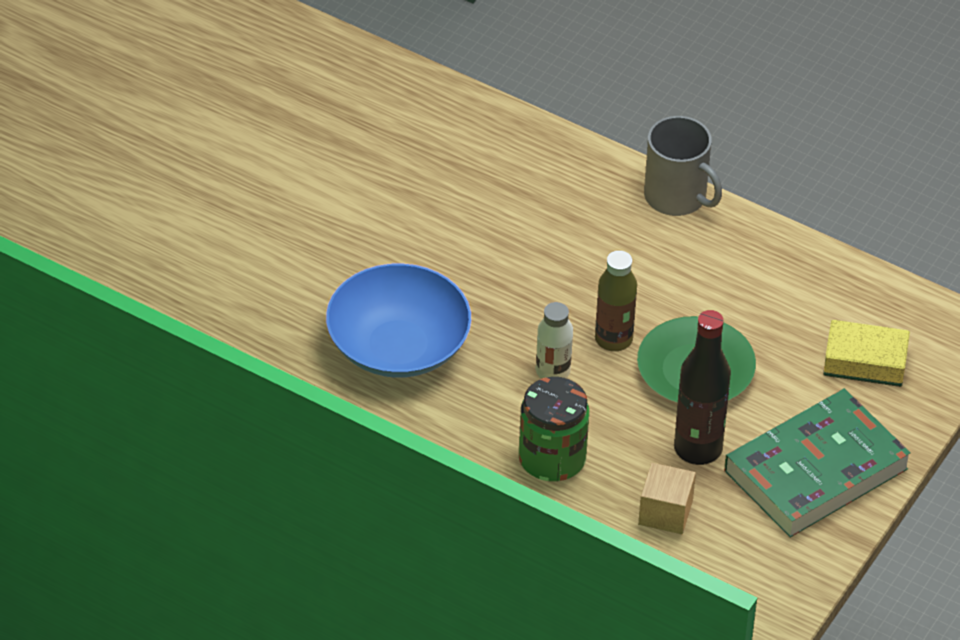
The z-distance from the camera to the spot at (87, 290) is 4.75 m.
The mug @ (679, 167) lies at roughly 5.20 m from the camera.
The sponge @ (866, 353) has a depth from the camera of 5.07 m.
